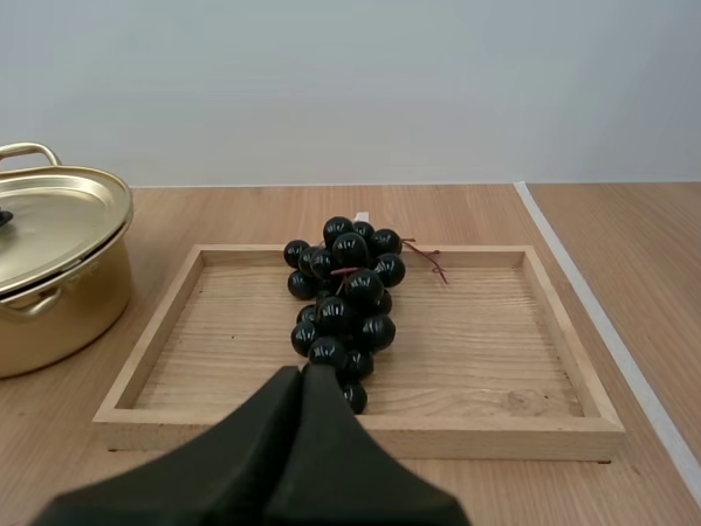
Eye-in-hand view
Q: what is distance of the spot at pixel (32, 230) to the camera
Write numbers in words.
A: twenty-eight centimetres
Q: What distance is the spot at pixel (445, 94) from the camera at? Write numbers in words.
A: forty-two centimetres
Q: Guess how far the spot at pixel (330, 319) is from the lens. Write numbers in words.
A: twenty-four centimetres
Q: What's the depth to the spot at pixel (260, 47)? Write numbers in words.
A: forty-one centimetres
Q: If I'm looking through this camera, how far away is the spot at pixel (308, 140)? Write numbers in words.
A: forty-six centimetres
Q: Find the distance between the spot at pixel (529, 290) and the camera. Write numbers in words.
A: thirty-two centimetres
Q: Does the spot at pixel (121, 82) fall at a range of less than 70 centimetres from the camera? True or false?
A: true
